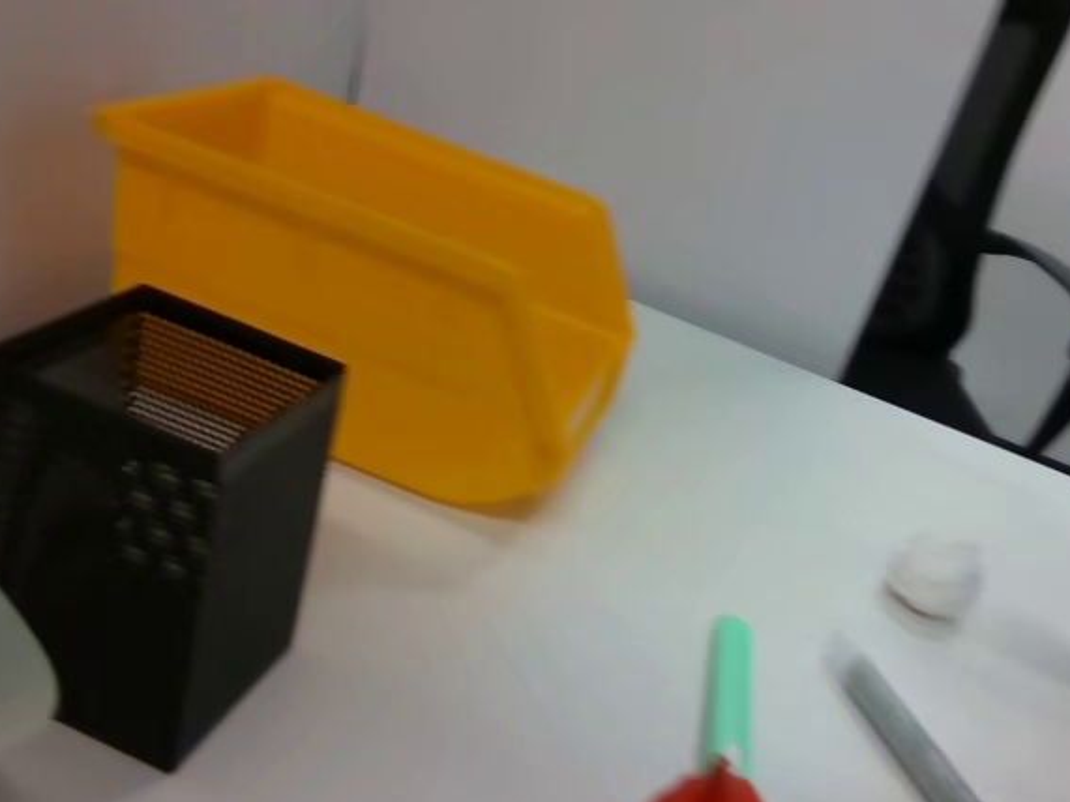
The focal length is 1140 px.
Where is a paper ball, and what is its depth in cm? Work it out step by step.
Location: (934, 576)
Edge pixels: (926, 618), (939, 538)
Apparent size = sqrt((939 - 926)^2 + (618 - 538)^2) = 81 px
Physical size ≈ 3.8 cm
Depth = focal length * physical size / apparent size = 1140 * 3.8 / 81 = 53.5 cm
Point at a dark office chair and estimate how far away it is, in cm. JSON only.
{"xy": [934, 276], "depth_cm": 177.1}
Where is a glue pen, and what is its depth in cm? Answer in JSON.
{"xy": [924, 769], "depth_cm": 42.1}
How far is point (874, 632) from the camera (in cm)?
51.3
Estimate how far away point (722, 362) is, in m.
0.752
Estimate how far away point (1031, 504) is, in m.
0.692
